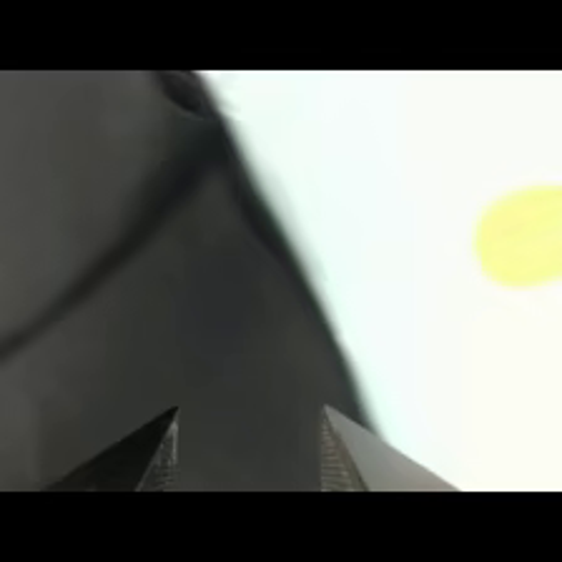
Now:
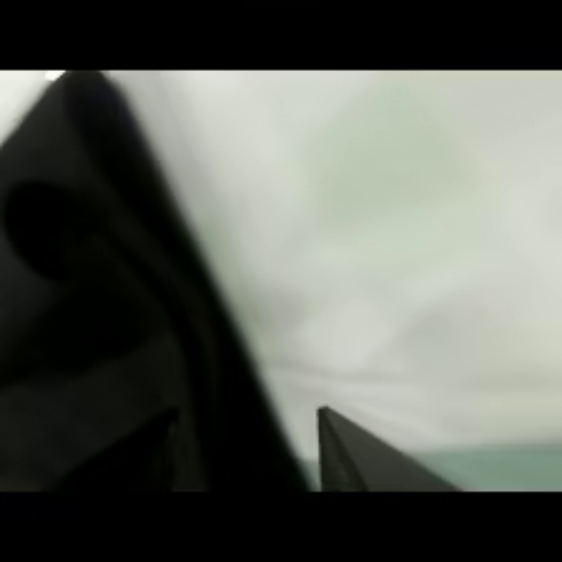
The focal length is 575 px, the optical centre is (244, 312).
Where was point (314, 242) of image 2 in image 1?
out of view
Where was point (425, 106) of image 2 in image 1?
out of view
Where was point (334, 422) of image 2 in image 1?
on the gripper
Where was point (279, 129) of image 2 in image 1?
out of view
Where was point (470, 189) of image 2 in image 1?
out of view
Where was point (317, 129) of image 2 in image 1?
out of view
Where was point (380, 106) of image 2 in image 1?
out of view
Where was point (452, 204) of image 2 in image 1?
out of view
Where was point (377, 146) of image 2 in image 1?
out of view
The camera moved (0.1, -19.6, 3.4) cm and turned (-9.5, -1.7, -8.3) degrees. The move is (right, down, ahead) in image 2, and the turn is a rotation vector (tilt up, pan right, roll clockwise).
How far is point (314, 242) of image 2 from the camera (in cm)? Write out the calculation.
Same point in image 1: out of view, so can't triangulate
Depth by eye ~ 16.5 cm
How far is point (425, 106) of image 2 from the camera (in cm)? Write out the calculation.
Same point in image 1: out of view, so can't triangulate
Depth by eye ~ 13.2 cm
